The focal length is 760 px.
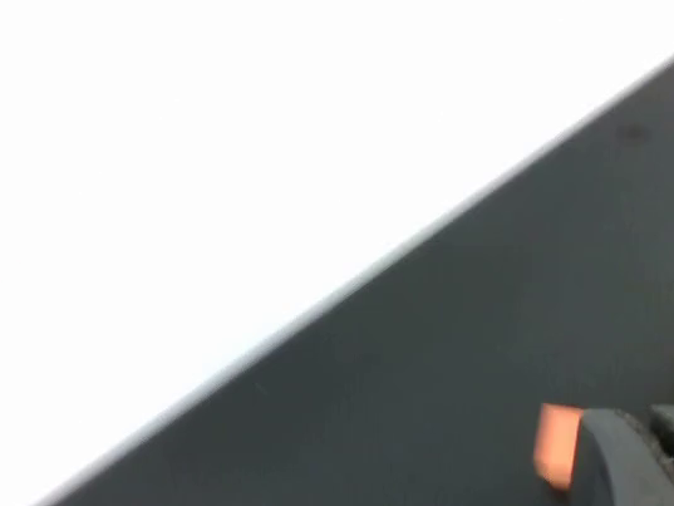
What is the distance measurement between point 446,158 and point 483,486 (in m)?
0.242

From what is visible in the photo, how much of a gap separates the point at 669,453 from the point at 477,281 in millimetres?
466

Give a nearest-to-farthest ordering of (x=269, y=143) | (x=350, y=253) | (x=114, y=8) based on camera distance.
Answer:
(x=114, y=8) → (x=269, y=143) → (x=350, y=253)

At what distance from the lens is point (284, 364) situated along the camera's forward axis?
0.576 m

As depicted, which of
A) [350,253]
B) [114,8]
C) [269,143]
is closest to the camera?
[114,8]

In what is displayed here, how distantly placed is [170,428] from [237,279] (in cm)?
13.0

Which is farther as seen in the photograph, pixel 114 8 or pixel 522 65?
pixel 522 65

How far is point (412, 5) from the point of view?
0.495m

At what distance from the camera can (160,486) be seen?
549mm

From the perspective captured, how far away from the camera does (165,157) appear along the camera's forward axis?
17.98 inches

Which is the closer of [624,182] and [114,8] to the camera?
[114,8]

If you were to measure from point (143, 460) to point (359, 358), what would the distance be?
6.95 inches

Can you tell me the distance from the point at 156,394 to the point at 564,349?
0.298 metres

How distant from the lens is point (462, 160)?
592mm

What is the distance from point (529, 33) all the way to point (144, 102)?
0.284 meters

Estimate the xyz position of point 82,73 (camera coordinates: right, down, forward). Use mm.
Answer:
(-132, -93, 402)

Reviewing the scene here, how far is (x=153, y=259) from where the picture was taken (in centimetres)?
49.9

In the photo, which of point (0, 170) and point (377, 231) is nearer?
point (0, 170)

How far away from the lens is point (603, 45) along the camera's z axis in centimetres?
59.6

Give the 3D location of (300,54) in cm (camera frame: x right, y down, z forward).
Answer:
(-2.2, -11.9, 46.3)

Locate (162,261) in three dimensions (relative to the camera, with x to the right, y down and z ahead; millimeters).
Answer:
(-115, 6, 504)

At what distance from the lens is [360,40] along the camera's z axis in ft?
1.591

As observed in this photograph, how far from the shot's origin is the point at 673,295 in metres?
0.513
